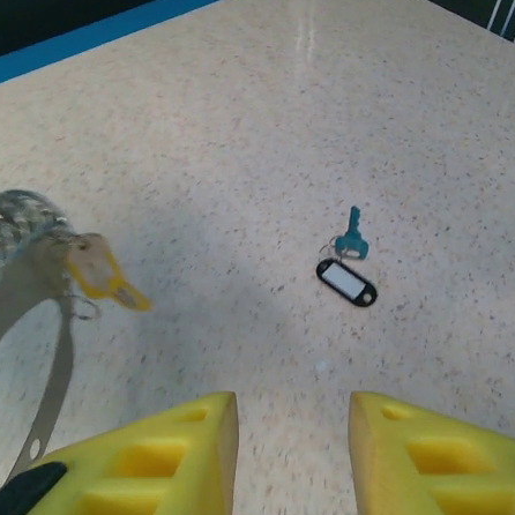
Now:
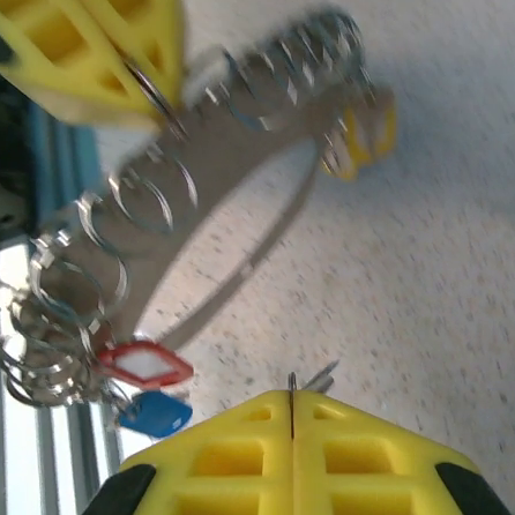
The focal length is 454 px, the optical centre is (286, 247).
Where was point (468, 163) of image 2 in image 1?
[242, 350]
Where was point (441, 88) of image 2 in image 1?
[209, 268]
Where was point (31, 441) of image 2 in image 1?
out of view
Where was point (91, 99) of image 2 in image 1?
moved
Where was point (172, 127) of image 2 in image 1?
moved
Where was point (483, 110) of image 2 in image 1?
[250, 286]
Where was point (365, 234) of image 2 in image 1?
hidden
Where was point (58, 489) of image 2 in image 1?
out of view
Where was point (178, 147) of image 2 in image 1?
moved
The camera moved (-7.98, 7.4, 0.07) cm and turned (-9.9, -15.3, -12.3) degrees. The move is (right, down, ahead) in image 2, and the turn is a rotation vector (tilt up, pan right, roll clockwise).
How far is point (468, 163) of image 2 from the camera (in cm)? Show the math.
Match in image 1: (242, 350)
Lens distortion: small
With the camera's turn undone = (242, 350) rotated by (9.9, 15.3, 12.3) degrees = (351, 272)
Shift in x = 351 - 468 = -117 px
Pixels from centre = 351 - 286 = 65 px
Depth = (focal length * move right - pixels from centre * move ahead) / shift = (454 * (-7.98) - 65 * 0.07) / (-117) = (-3622.92 - 4.55) / (-117) = -3627.47 / (-117) = 31.0 cm
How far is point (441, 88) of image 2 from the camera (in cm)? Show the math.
Match in image 1: (209, 268)
Lens distortion: small
With the camera's turn undone = (209, 268) rotated by (9.9, 15.3, 12.3) degrees = (336, 186)
Shift in x = 336 - 441 = -105 px
Pixels from centre = 336 - 286 = 50 px
Depth = (focal length * move right - pixels from centre * move ahead) / shift = (454 * (-7.98) - 50 * 0.07) / (-105) = (-3622.92 - 3.5) / (-105) = -3626.42 / (-105) = 34.5 cm
